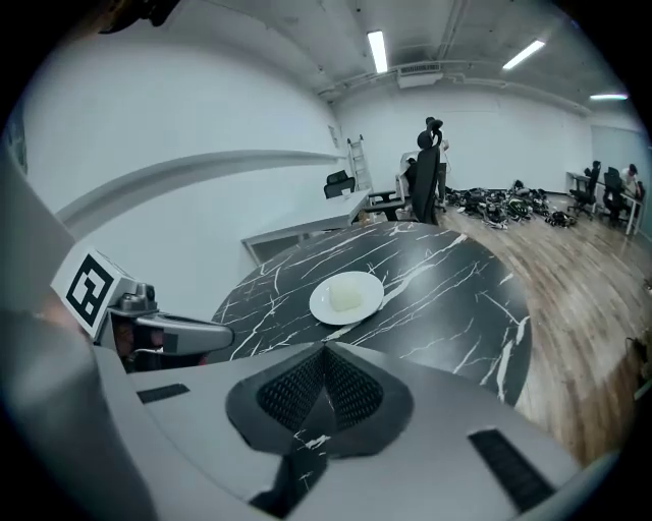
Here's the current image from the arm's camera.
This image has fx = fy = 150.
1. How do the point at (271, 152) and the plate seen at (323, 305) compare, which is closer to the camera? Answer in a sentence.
The plate seen at (323, 305) is in front.
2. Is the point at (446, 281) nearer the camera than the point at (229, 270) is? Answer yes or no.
yes
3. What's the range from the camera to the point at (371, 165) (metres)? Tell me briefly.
About 3.40 metres.
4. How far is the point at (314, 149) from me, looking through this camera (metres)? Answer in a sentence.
I'd say 2.17 metres.
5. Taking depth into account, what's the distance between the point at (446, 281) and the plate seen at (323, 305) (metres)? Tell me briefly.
Straight line: 0.25 metres.
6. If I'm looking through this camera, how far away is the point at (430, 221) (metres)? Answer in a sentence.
That's 0.86 metres.
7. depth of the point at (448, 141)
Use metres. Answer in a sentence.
The camera is 2.42 metres from the point at (448, 141).
